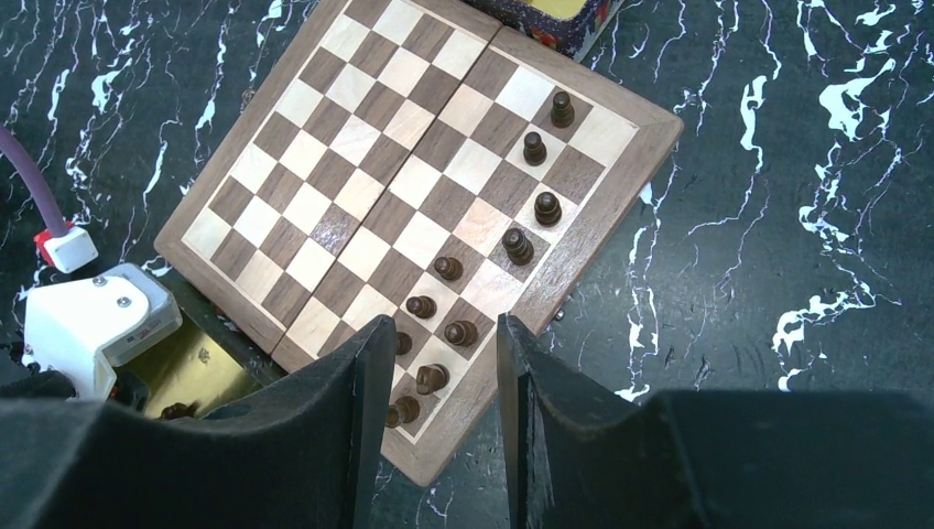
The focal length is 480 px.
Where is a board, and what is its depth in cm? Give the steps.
Pixel: (455, 190)
Endpoints: (286, 370), (524, 36)
Size in pixels = √((524 − 286)² + (370 − 36)²) = 410 px
Real size ≈ 28.6 cm
Depth = focal length × real size / size in pixels = 480 × 28.6 / 410 = 33.5 cm
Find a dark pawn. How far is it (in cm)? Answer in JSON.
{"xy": [533, 151], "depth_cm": 29.8}
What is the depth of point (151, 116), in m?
0.426
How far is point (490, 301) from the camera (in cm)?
31.0
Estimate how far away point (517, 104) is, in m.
0.325
